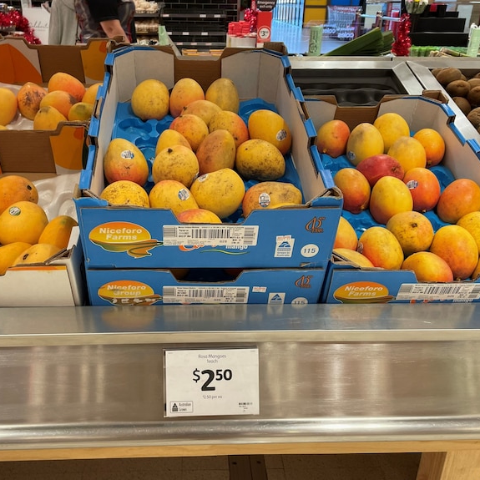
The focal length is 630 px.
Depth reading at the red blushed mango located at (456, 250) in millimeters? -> 1053 millimetres
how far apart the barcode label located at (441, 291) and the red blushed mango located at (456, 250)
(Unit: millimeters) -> 127 millimetres
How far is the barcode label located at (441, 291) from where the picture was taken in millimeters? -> 960 millimetres
